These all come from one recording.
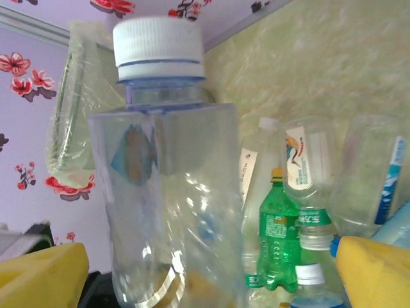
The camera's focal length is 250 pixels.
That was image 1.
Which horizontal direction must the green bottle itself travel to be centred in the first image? left
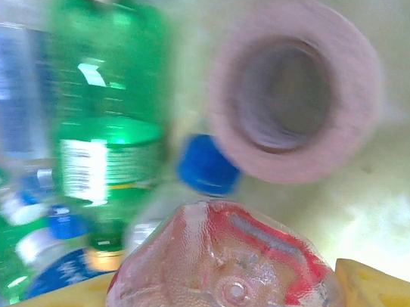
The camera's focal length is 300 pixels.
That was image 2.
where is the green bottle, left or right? left
